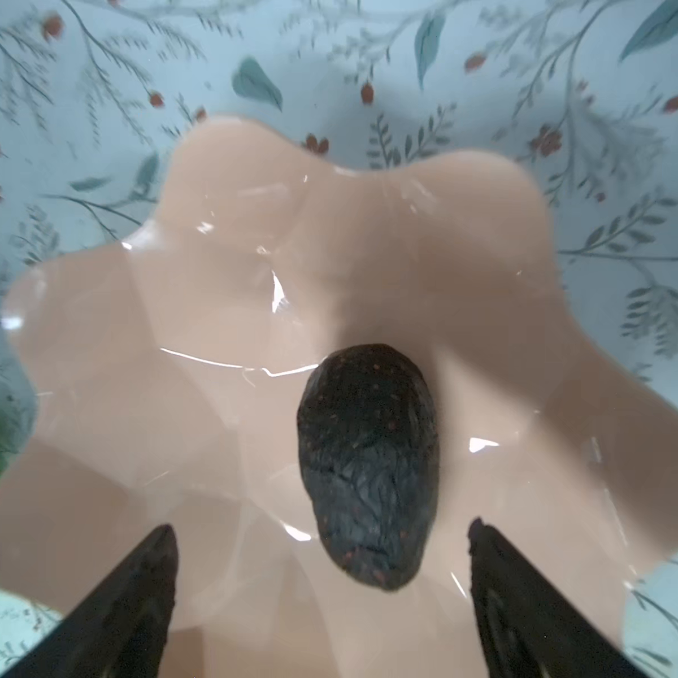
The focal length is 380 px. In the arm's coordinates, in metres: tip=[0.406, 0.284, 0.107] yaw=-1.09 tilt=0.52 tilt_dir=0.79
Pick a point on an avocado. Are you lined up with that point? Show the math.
Avocado: at (367, 464)
Where the gripper would land: (348, 495)
Error right in the picture ≈ 0.006 m
Error up in the picture ≈ 0.011 m
Picture right, in the arm's axes = (cos(yaw), sin(yaw)) = (cos(-1.09), sin(-1.09)) = (0.462, -0.887)
Picture up, in the arm's axes = (-sin(yaw), cos(yaw)) = (0.887, 0.462)
Move = error right * picture right + error up * picture up = 0.006 * (0.462, -0.887) + 0.011 * (0.887, 0.462) = (0.013, 0.000) m
Target = tip + move = (0.406, 0.284) + (0.013, 0.000) = (0.419, 0.284) m
Length of the move = sqrt(0.013^2 + 0.000^2) = 0.013 m
Lined up (within 0.02 m)? 0.013 < 0.02, so yes
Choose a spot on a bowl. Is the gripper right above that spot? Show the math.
Bowl: at (85, 329)
Where the gripper would land: (348, 495)
Error right in the picture ≈ -0.104 m
Error up in the picture ≈ 0.053 m
Picture right, in the arm's axes = (cos(yaw), sin(yaw)) = (cos(-1.09), sin(-1.09)) = (0.462, -0.887)
Picture up, in the arm's axes = (-sin(yaw), cos(yaw)) = (0.887, 0.462)
Move = error right * picture right + error up * picture up = -0.104 * (0.462, -0.887) + 0.053 * (0.887, 0.462) = (-0.001, 0.117) m
Target = tip + move = (0.406, 0.284) + (-0.001, 0.117) = (0.405, 0.401) m
Length of the move = sqrt((-0.001)^2 + 0.117^2) = 0.117 m
Lined up (within 0.02 m)? 0.117 >= 0.02, so no
